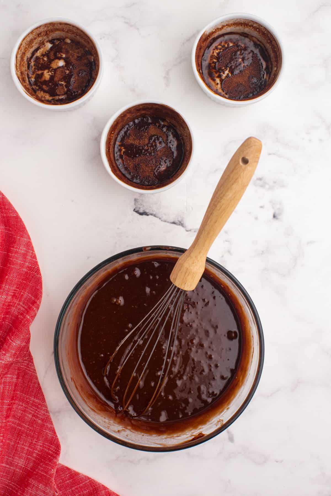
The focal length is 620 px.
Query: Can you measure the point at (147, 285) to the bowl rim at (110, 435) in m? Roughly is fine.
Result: 0.15
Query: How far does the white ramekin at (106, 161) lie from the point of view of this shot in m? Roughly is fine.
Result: 0.62
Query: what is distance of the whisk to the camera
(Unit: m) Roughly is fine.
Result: 0.55
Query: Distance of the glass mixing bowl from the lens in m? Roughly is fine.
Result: 0.62
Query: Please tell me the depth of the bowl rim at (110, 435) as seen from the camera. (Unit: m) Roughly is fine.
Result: 0.59
